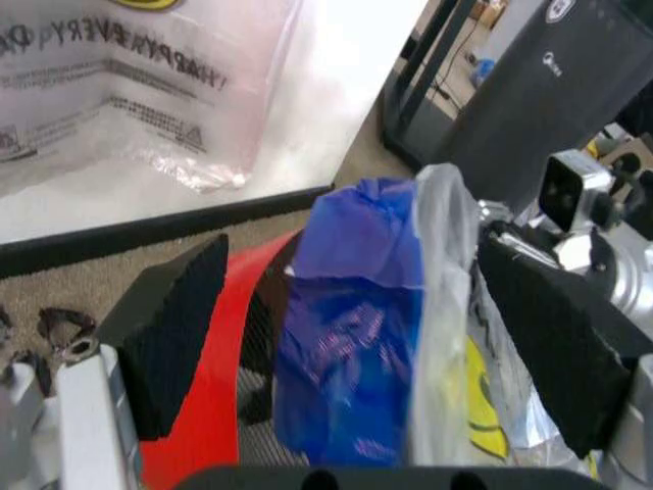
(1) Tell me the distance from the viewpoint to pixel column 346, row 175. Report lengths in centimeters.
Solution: 98.0 cm
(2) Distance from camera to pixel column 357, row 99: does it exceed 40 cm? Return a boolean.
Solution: True
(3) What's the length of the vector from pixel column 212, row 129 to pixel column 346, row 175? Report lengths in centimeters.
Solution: 61.5 cm
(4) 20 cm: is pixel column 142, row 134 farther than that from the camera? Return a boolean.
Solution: True
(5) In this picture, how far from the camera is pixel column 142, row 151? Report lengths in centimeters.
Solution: 40.0 cm
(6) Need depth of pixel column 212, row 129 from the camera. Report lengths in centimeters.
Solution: 40.1 cm
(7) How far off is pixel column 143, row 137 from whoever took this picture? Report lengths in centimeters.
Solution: 39.0 cm
